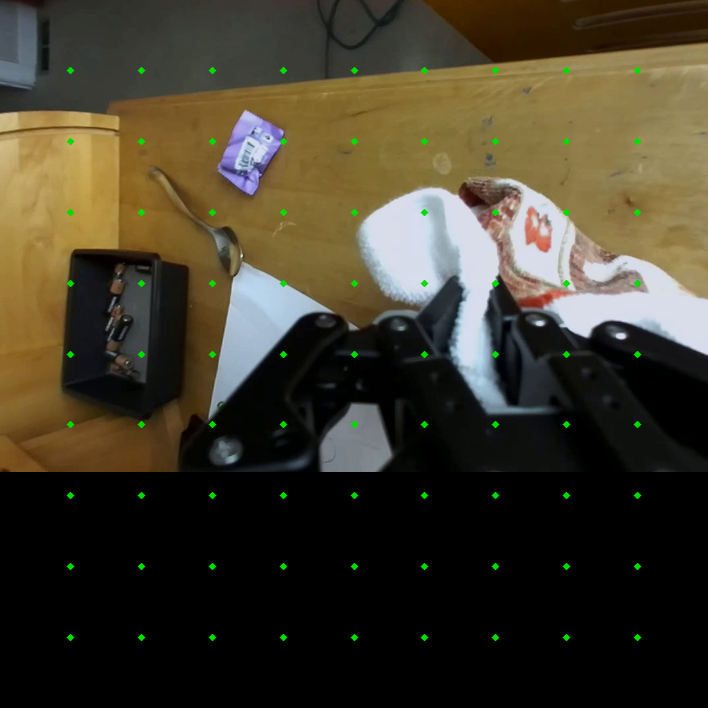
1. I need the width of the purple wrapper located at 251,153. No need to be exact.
Probably around 42 millimeters.
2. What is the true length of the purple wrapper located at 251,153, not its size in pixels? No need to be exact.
My estimate is 70 millimeters.
